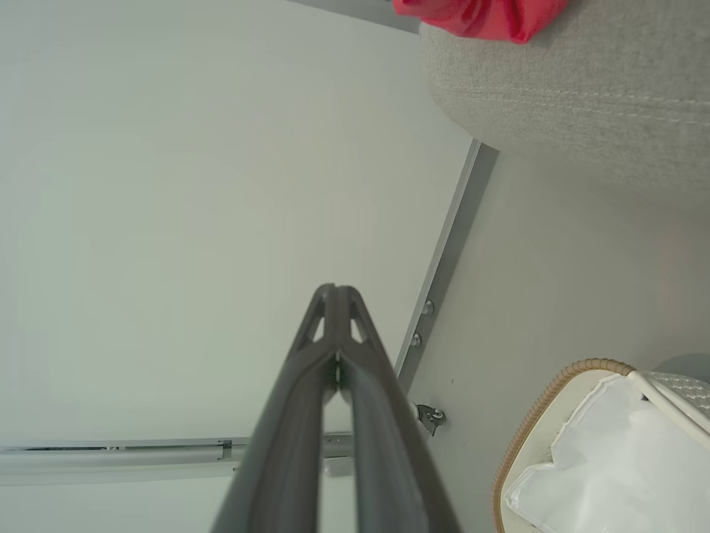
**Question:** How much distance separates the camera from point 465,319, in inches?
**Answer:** 31.6

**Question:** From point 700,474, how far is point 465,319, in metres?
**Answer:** 0.467

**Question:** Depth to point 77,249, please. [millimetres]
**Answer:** 606

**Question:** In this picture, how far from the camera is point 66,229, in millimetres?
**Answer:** 586

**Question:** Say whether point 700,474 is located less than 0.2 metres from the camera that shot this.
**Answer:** Nope.

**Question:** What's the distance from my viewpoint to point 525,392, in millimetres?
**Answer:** 631

